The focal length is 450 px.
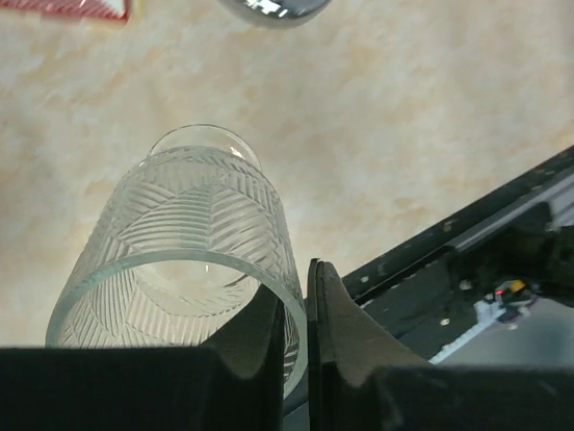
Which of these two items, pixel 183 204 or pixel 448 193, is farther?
pixel 448 193

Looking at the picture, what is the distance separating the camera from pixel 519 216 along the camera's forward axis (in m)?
0.589

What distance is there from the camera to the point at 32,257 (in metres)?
0.348

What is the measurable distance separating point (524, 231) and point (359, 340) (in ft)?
1.799

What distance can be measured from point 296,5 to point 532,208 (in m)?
0.423

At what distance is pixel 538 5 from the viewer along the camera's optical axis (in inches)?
22.20

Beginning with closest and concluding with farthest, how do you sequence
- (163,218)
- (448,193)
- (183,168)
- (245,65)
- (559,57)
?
1. (163,218)
2. (183,168)
3. (245,65)
4. (448,193)
5. (559,57)

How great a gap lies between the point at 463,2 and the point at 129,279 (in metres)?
0.514

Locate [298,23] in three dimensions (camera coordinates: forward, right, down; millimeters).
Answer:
(420, 11, -180)

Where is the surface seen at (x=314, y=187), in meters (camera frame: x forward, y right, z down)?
(0.450, 0.028, -0.028)

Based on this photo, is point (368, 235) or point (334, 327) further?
point (368, 235)

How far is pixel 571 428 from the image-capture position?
30 mm

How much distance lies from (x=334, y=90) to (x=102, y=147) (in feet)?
0.731

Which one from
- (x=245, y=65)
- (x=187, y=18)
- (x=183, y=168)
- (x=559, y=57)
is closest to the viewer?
(x=183, y=168)

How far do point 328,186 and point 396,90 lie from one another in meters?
0.133

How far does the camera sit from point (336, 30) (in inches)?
17.28

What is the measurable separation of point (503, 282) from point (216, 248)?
22.05 inches

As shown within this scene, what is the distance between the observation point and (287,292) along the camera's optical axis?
0.113m

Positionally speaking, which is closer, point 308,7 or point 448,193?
point 308,7

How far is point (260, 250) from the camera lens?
0.121 meters

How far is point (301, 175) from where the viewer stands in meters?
0.441

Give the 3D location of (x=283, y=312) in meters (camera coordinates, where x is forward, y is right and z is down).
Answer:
(0.115, -0.001, 0.025)

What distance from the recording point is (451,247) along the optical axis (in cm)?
54.6
